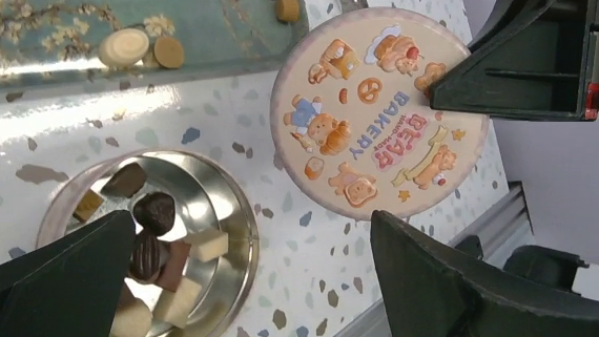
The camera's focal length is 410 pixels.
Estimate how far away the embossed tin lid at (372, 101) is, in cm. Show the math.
Physical span ≈ 12.8 cm
Opposite edges: (348, 14), (405, 215)
Span in the image = √((405 − 348)² + (215 − 14)²) = 209 px
Distance = focal length × physical span ÷ span in the image = 410 × 12.8 ÷ 209 = 25.1 cm
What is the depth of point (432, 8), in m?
0.61
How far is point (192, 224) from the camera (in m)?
0.34
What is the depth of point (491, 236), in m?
0.63
